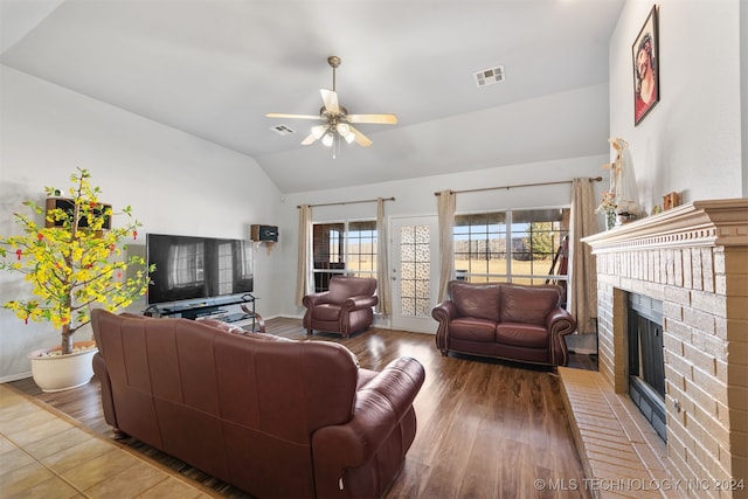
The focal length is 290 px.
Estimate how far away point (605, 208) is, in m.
2.410
